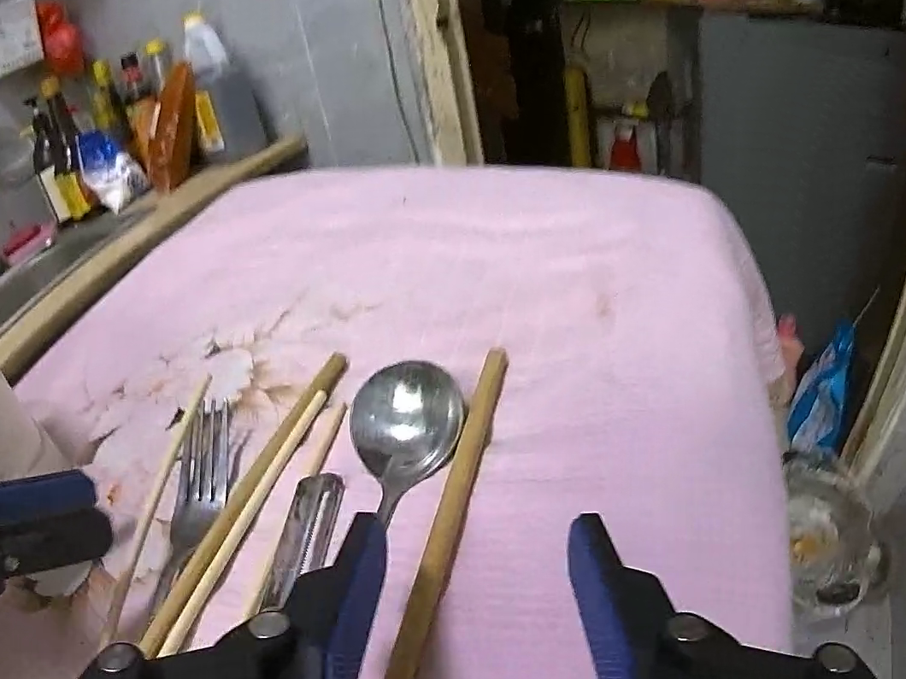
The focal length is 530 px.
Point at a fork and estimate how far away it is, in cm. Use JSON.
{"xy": [202, 492], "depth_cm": 19.4}
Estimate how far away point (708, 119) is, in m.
0.810
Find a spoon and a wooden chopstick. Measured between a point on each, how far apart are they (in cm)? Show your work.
Spoon: pixel (406, 411), depth ~ 18.3 cm
Wooden chopstick: pixel (330, 372), depth ~ 23.5 cm
Difference in the image plane ~ 4.4 cm
Depth difference = 23.5 - 18.3 = 5.2 cm
Straight-line distance = sqrt(difference in the image plane**2 + depth difference**2) = sqrt(4.4**2 + 5.2**2) = 6.8 cm
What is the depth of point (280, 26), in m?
0.589
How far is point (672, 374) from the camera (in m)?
0.193
